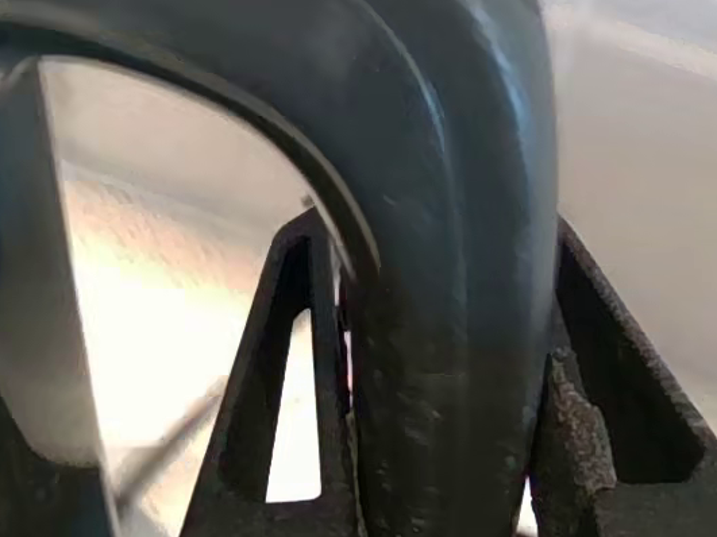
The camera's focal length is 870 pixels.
1. How far does the camera sit from the point at 178,221? Use cm. Roughly is fine.
The camera is 38 cm from the point at 178,221.
2. How far does the camera sit from the point at 255,216? Use cm. Roughly is fine.
The camera is 38 cm from the point at 255,216.
3. How far does the camera sit from the point at 173,444? Use cm. Roughly is fine.
The camera is 29 cm from the point at 173,444.
4. How far does the camera sit from the point at 115,379? Use cm. Roughly is fine.
The camera is 31 cm from the point at 115,379.
5. How far does the camera sit from the point at 170,209? Use cm. Roughly is fine.
The camera is 38 cm from the point at 170,209.
6. How far does the camera sit from the point at 192,373? Use cm. Roughly is fine.
The camera is 32 cm from the point at 192,373.
7. What's the z-distance of the point at 654,194 from the camera? Use cm. Roughly is fine.
I'd say 34 cm.
